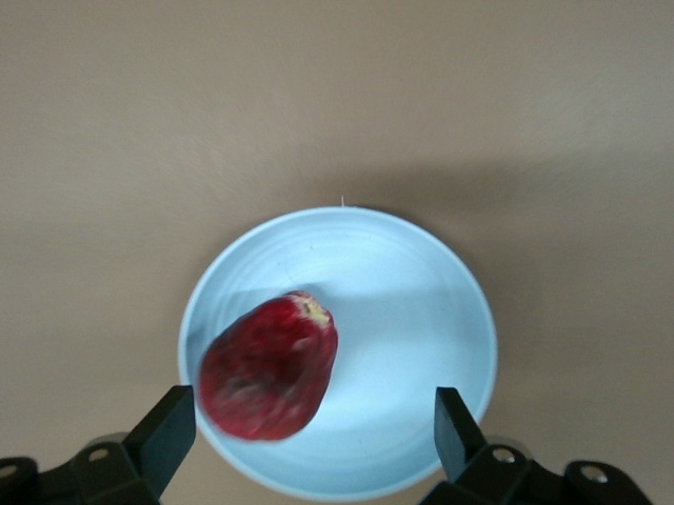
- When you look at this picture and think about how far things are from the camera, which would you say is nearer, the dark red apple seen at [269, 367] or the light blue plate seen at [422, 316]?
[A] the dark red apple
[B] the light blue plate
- A
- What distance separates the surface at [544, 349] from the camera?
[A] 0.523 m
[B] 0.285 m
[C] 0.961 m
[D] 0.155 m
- B
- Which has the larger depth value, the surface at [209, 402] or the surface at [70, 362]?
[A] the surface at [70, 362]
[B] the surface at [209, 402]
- A
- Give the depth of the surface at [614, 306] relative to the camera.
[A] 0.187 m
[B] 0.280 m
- B
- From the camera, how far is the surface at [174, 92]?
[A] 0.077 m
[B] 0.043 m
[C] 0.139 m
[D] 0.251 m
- D
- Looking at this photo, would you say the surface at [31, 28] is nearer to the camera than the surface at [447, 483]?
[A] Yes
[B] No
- B
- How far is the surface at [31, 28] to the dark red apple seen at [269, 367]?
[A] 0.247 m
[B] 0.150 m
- A
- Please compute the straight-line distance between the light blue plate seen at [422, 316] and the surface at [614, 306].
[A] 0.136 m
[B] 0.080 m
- A
